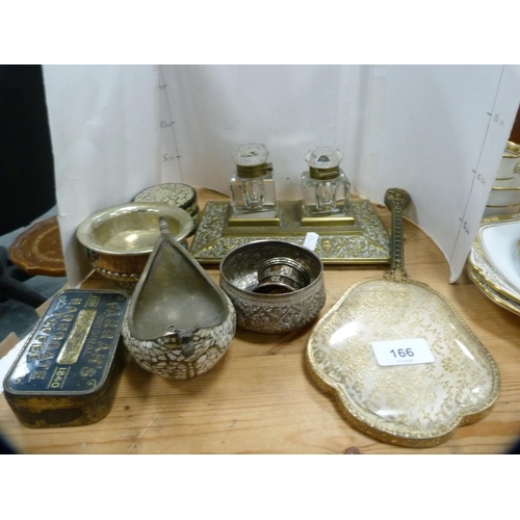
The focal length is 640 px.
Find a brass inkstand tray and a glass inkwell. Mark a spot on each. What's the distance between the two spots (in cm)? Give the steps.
Brass inkstand tray: at (294, 230), depth ≈ 68.6 cm
Glass inkwell: at (253, 187), depth ≈ 69.9 cm
Gap across the image ≈ 6.5 cm
Depth gap = 69.9 - 68.6 = 1.3 cm
Distance = √(gap across the image² + depth gap²) = √(6.5² + 1.3²) = 6.6 cm
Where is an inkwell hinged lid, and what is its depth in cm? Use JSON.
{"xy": [252, 161], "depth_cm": 68.6}
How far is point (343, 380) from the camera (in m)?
0.535
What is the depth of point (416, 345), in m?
0.560
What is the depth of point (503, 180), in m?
0.651
